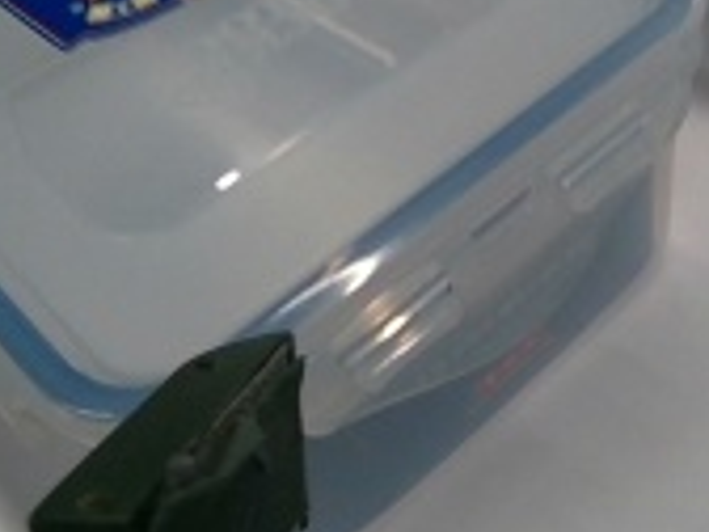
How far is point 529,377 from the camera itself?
0.186 m

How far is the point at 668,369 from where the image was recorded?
0.179 m

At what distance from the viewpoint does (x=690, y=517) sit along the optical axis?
0.158 meters

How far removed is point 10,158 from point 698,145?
0.482 feet

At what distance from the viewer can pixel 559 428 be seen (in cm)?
17.7

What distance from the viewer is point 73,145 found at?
0.552 ft

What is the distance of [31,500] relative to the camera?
7.85 inches

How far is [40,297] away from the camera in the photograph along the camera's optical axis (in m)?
0.148

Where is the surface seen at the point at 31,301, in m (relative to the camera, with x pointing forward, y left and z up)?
(0.147, 0.046, -0.006)

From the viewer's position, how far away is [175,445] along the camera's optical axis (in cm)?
7.7

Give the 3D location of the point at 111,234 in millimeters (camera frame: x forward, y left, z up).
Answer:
(153, 36, 5)

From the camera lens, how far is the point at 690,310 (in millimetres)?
186

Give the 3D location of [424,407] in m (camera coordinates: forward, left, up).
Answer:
(0.187, -0.015, -0.029)

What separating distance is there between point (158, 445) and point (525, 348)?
124 mm

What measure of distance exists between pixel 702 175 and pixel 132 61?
0.410ft

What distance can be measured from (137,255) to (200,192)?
0.015 m
